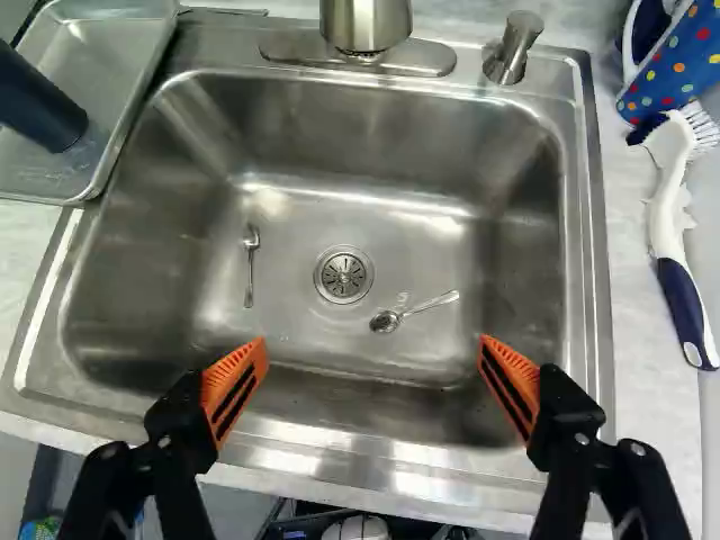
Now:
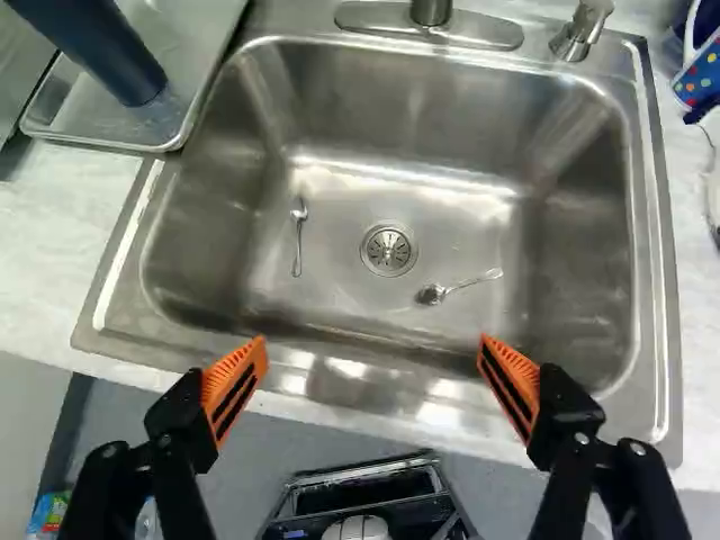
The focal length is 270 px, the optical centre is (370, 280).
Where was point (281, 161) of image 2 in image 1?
[226, 190]
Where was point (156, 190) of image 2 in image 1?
[75, 241]
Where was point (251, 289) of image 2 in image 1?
[197, 326]
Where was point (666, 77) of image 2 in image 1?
[609, 94]
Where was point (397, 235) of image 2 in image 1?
[353, 259]
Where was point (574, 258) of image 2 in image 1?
[519, 286]
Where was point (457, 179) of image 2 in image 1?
[410, 200]
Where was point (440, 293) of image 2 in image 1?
[394, 319]
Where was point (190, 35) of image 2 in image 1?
[114, 72]
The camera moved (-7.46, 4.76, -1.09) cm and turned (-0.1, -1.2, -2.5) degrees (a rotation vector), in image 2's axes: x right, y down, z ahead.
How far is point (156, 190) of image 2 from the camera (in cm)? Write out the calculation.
Same point in image 1: (75, 241)
Lens distortion: too large to triangulate
Depth: about 32.2 cm
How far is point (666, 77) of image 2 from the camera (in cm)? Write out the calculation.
Same point in image 1: (609, 94)
Lens distortion: too large to triangulate
Depth: about 34.5 cm
